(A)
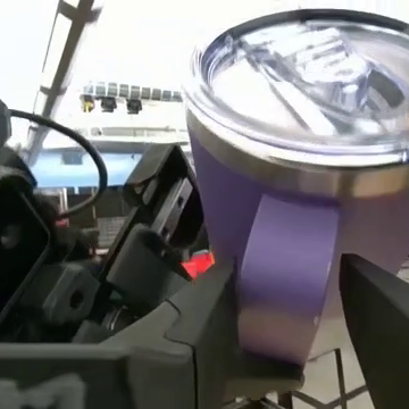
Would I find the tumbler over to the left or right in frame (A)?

right

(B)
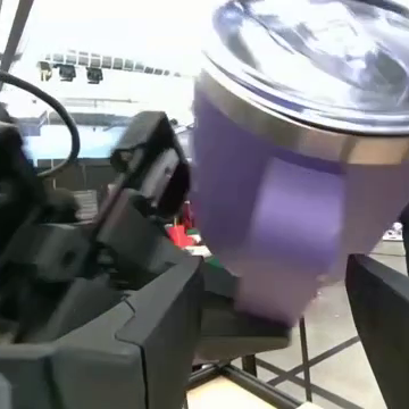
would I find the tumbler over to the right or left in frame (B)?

right

